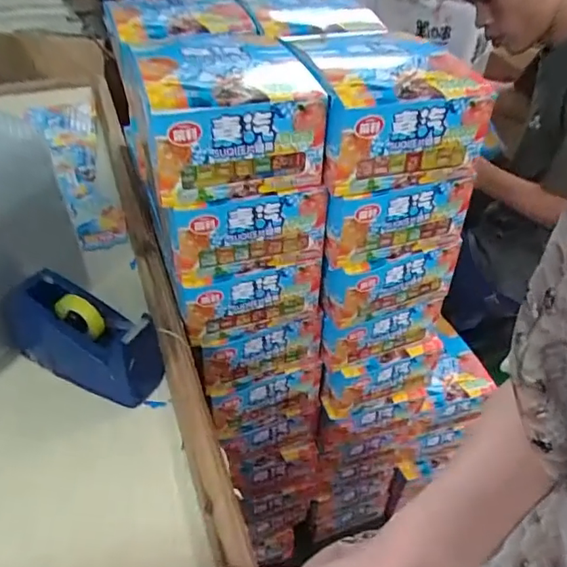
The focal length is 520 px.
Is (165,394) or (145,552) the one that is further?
(165,394)

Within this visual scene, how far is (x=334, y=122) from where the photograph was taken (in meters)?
0.454

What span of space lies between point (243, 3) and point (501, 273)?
0.727 metres

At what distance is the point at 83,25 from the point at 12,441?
6.805 ft

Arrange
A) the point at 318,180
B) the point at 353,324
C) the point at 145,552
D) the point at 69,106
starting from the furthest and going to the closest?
the point at 69,106
the point at 353,324
the point at 318,180
the point at 145,552

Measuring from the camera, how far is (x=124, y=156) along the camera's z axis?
0.804 meters

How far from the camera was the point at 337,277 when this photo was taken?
1.927ft

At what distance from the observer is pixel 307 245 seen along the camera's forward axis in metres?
0.545

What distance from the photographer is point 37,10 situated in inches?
74.66

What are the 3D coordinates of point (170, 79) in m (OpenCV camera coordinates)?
(-0.095, -0.172, 0.441)

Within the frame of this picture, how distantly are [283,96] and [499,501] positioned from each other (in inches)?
13.31

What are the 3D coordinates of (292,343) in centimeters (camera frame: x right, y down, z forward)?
(1.1, 7.3, 63.3)

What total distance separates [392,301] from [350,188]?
0.577 feet

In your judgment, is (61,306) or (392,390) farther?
(392,390)

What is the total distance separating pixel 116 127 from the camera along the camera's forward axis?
0.869 m

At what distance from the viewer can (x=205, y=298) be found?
0.535m

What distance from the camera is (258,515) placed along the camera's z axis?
819mm

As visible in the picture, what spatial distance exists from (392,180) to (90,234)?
386 millimetres

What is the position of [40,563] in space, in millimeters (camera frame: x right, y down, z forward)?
(-176, 202, 378)

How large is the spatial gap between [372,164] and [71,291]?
30.1cm

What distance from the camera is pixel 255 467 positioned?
751 mm

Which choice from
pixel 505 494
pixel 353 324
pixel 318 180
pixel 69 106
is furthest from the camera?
pixel 69 106
